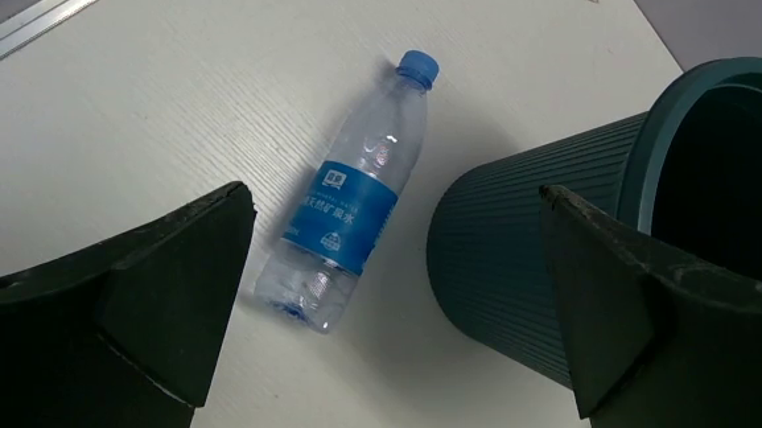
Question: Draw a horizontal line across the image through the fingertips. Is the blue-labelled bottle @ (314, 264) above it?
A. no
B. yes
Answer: A.

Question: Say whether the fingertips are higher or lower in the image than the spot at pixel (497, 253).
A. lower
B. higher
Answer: B.

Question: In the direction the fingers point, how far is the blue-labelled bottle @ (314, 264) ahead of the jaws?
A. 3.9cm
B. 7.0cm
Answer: B.

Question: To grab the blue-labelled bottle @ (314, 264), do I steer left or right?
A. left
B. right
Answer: A.

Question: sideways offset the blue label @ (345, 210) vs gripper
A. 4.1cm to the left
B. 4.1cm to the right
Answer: A.

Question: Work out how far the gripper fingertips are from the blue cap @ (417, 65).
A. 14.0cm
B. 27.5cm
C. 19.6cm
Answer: B.

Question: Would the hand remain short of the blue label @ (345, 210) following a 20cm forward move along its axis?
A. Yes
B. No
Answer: B.

